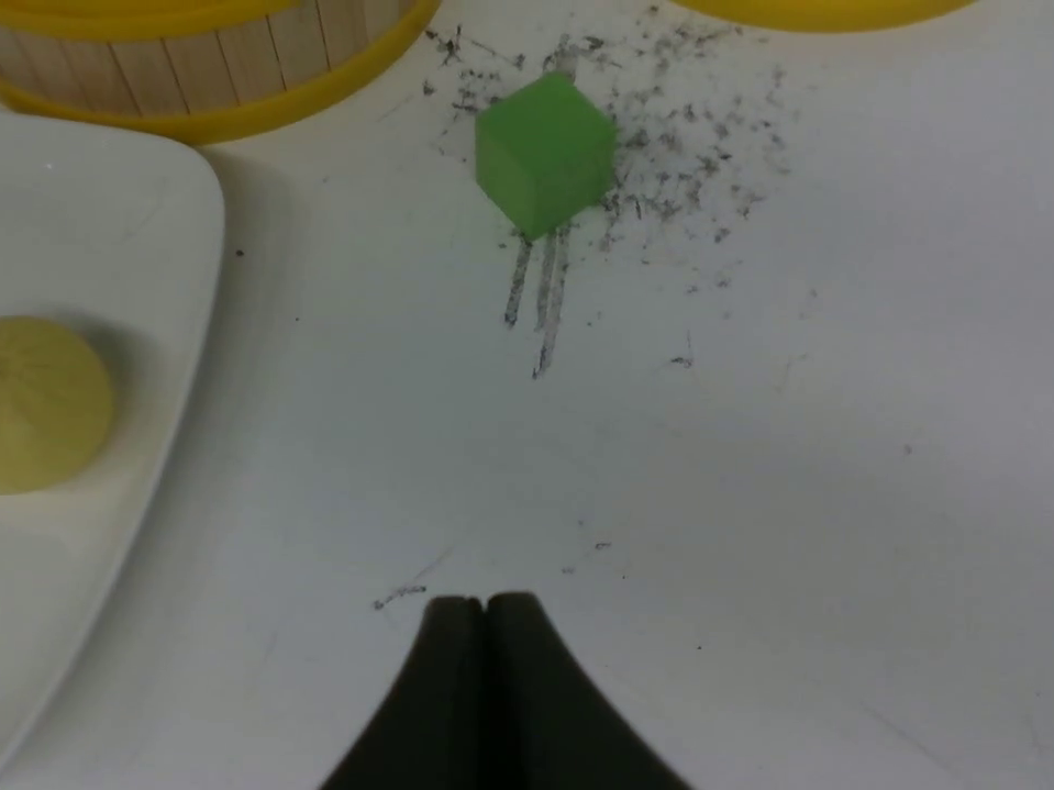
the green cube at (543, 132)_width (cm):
5
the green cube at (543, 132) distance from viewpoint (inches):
13
